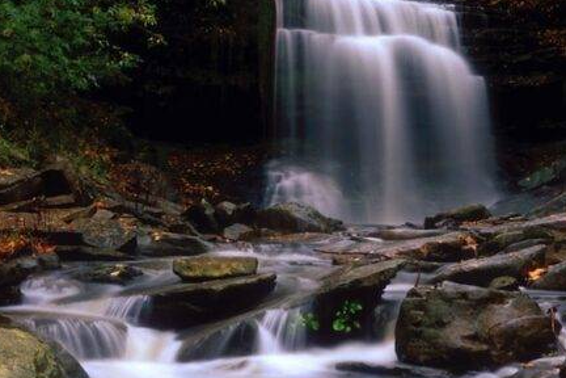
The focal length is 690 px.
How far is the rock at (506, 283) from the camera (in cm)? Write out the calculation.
Edge pixels: (490, 282), (520, 283)
Real size ≈ 31.4 cm
Size in pixels = √((520 - 490)² + (283 - 282)²) = 30 px
Depth = focal length × real size / size in pixels = 690 × 31.4 / 30 = 722.2 cm
